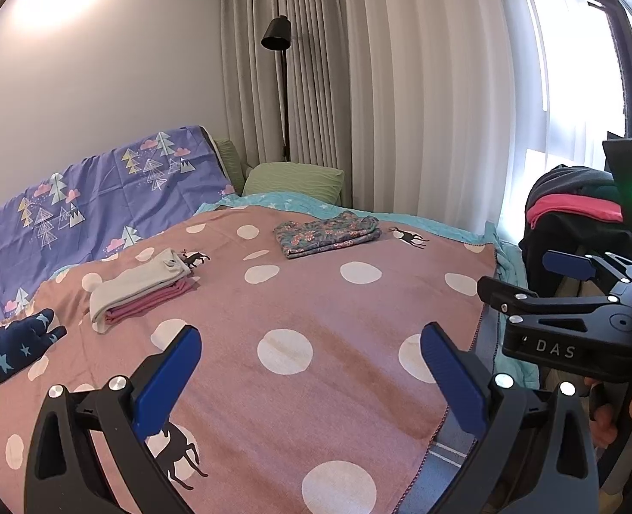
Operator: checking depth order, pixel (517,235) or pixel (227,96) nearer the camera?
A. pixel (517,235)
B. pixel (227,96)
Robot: A
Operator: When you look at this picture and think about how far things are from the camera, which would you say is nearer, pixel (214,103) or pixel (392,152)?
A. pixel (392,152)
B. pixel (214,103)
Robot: A
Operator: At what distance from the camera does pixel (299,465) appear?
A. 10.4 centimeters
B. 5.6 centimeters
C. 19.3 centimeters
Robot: C
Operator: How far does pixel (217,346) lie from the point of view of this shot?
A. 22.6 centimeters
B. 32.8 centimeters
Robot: B
